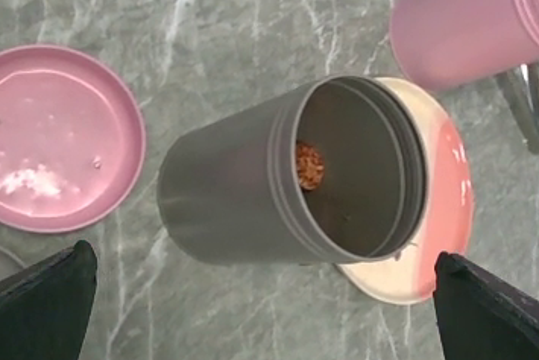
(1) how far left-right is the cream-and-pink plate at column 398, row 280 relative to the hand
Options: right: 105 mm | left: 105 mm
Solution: right: 105 mm
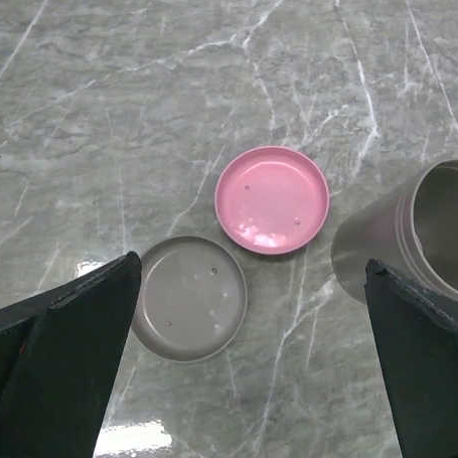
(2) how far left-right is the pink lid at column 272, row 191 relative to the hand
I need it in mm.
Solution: right: 8 mm
